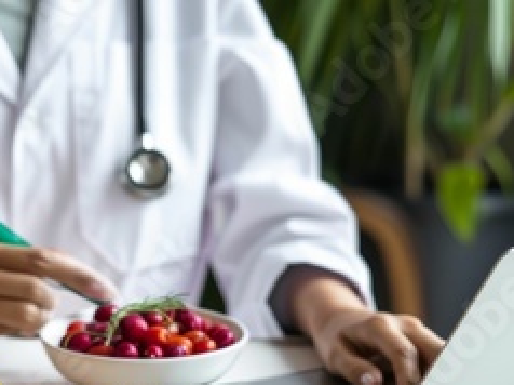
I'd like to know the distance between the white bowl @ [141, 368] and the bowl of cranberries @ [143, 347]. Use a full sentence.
The actual distance between the white bowl @ [141, 368] and the bowl of cranberries @ [143, 347] is close to 0.02 m.
